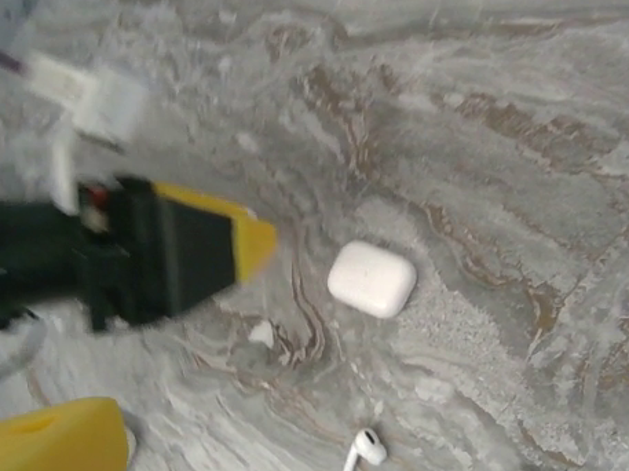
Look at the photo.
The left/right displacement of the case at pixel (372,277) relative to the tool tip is 0.6 centimetres left.
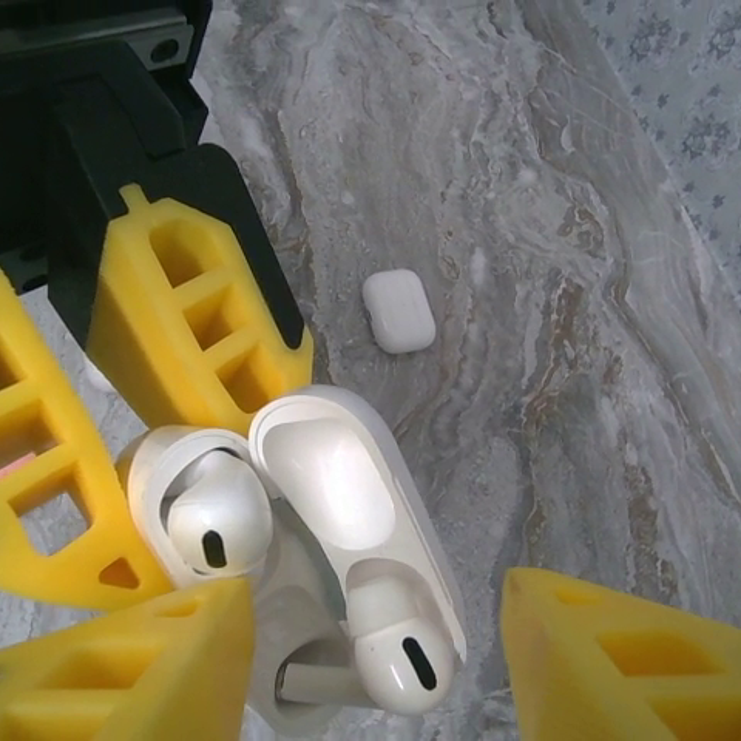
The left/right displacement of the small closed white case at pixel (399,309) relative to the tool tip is 2.0 centimetres right.
